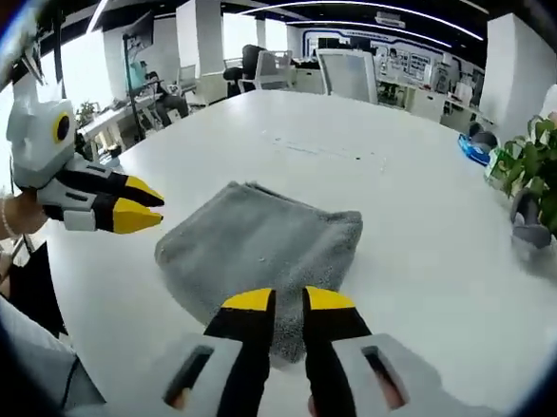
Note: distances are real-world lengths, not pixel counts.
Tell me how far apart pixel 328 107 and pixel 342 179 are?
48.6cm

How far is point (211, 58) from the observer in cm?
324.8

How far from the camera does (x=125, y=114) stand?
1470 millimetres

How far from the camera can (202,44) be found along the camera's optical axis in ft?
9.508

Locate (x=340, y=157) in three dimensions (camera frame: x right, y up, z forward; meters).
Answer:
(0.131, 0.107, 0.399)

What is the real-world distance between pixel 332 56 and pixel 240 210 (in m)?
1.130

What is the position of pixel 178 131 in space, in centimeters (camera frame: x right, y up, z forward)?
(-34.5, 25.9, 59.1)

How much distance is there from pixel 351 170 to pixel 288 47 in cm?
690.7

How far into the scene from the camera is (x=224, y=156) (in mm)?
425

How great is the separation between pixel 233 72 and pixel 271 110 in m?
2.156

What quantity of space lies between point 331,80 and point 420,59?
599.7 centimetres

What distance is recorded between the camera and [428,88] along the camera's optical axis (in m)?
1.716

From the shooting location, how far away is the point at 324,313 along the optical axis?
7.8 cm

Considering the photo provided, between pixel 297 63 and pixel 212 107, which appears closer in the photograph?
pixel 212 107

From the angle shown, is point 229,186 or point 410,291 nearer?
point 410,291

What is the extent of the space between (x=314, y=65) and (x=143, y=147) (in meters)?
2.608

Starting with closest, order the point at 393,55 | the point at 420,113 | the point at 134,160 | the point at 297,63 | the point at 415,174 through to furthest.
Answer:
the point at 415,174, the point at 134,160, the point at 420,113, the point at 297,63, the point at 393,55

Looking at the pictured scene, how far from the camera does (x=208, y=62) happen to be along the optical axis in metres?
3.247

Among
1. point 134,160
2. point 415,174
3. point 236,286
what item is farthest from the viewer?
point 134,160

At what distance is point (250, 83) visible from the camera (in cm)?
197.0

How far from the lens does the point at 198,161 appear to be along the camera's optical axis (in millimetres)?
414

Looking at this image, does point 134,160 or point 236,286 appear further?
point 134,160

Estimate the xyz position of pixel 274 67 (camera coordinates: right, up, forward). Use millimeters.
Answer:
(-55, 1575, 1859)
